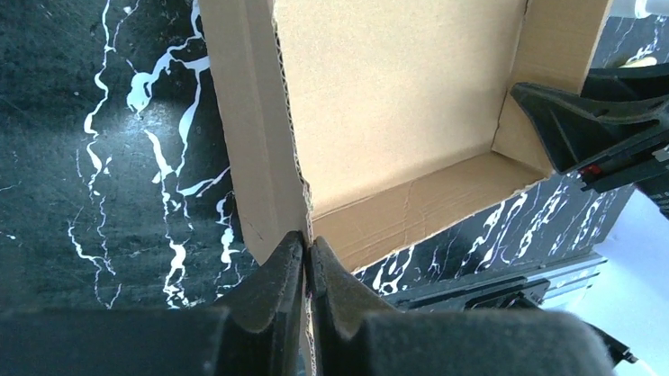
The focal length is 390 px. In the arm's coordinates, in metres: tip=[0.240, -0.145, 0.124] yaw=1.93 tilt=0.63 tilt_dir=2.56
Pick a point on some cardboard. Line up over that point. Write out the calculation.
Cardboard: at (367, 65)
Spot straight below the gripper: (275, 210)
Gap right in the picture: about 0.106 m
Gap up in the picture: about 0.037 m
Picture right, in the arm's axes = (cos(yaw), sin(yaw)) = (cos(1.93), sin(1.93)) = (-0.352, 0.936)
Picture up, in the arm's axes = (-sin(yaw), cos(yaw)) = (-0.936, -0.352)
Move = gap right * picture right + gap up * picture up = 0.106 * (-0.352, 0.936) + 0.037 * (-0.936, -0.352) = (-0.072, 0.086) m
New position = tip + move = (0.240, -0.145) + (-0.072, 0.086) = (0.168, -0.059) m
Distance to move = sqrt((-0.072)^2 + 0.086^2) = 0.112 m
Lined up to begin with (within 0.02 m)? 0.112 >= 0.02, so no
